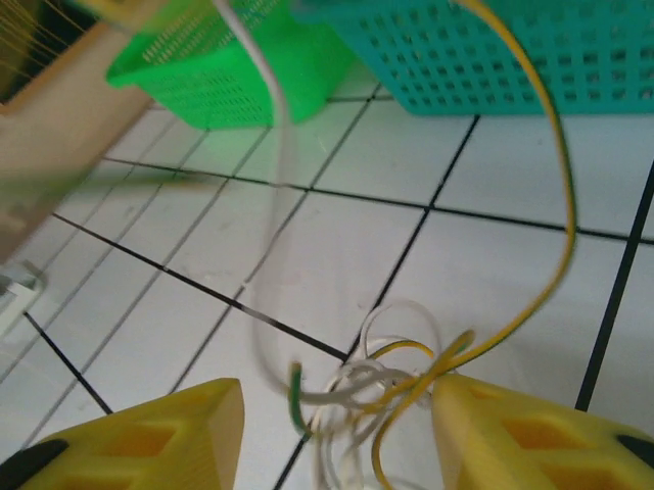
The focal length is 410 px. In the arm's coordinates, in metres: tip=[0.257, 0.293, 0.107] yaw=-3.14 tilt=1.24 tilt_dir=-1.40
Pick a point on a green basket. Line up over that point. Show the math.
Green basket: at (204, 71)
Where the gripper would land: (444, 483)
Gap right in the image ≈ -0.098 m
Gap up in the image ≈ 0.255 m
Image right, in the arm's axes = (cos(yaw), sin(yaw)) = (cos(-3.14), sin(-3.14)) = (-1.000, -0.002)
Image up, in the arm's axes = (-sin(yaw), cos(yaw)) = (0.002, -1.000)
Move = gap right × image right + gap up × image up = -0.098 × (-1.000, -0.002) + 0.255 × (0.002, -1.000) = (0.099, -0.255) m
Goal = tip + move = (0.257, 0.293) + (0.099, -0.255) = (0.356, 0.038) m
Distance to move = √(0.099² + (-0.255)²) = 0.274 m
Lined up before the move (within 0.02 m)? 0.274 ≥ 0.02, so no
